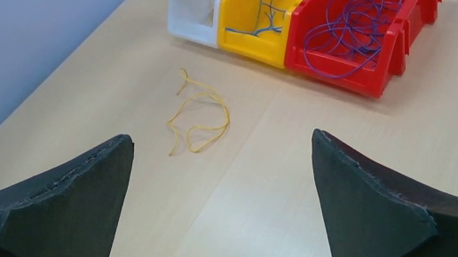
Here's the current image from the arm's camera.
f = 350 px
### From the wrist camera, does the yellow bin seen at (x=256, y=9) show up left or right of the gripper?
In the photo, the yellow bin is found to the right of the gripper.

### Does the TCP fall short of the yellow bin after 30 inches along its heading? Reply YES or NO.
NO

